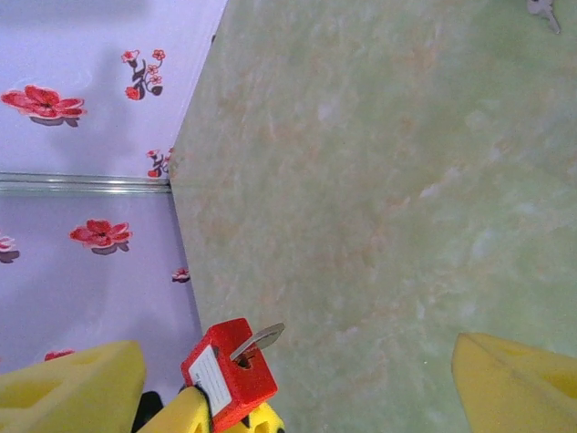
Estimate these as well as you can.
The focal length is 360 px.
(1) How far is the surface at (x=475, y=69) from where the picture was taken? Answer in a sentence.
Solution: The camera is 236 millimeters from the surface at (x=475, y=69).
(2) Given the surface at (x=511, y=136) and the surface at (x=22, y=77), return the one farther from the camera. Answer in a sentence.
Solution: The surface at (x=22, y=77) sits farther back.
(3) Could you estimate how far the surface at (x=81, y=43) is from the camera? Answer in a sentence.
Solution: The surface at (x=81, y=43) sits about 537 millimeters away.
